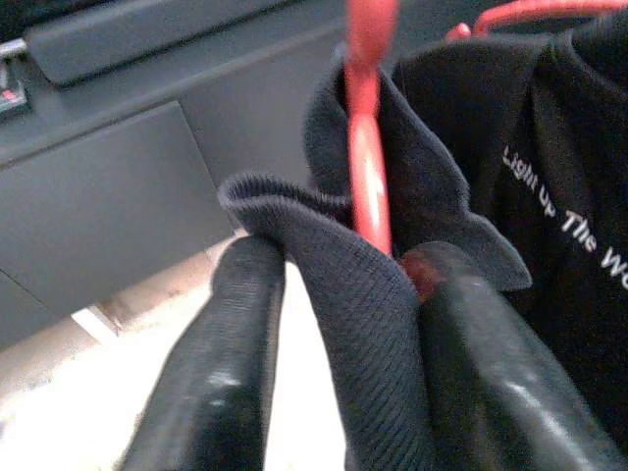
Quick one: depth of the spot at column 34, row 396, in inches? Approx. 36 inches
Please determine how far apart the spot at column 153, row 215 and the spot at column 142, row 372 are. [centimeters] Approx. 41 centimeters
